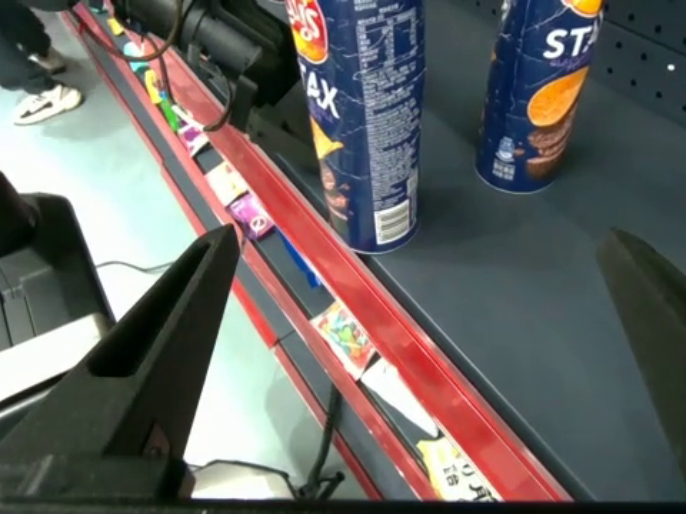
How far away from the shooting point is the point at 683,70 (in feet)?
1.131

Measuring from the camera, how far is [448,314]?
27.5cm

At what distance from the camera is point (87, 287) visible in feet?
1.597

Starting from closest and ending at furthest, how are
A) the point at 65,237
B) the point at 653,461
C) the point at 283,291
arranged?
the point at 653,461 < the point at 65,237 < the point at 283,291

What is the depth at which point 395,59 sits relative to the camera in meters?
0.203

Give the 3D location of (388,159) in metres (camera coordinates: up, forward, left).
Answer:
(0.051, 0.245, -0.024)

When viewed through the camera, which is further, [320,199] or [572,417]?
[320,199]

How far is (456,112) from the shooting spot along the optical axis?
395 mm

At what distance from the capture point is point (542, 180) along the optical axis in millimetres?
320

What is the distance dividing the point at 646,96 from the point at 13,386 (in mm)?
591

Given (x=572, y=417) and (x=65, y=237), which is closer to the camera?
(x=572, y=417)

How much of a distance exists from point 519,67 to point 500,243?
10.9 centimetres

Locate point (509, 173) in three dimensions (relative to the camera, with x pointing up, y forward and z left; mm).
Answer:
(58, 320, -116)

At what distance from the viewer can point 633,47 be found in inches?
14.61

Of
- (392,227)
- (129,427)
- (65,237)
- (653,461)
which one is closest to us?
(129,427)

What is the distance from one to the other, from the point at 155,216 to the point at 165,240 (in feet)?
0.401

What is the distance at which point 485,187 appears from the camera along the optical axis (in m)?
0.336

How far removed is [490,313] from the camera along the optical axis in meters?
0.273

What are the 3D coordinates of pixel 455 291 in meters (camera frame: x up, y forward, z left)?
(-0.022, 0.284, -0.069)

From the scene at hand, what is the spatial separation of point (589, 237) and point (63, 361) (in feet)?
1.450

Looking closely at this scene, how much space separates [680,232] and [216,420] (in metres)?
1.131

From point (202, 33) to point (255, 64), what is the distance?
0.157 feet

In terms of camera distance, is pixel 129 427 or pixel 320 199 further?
pixel 320 199
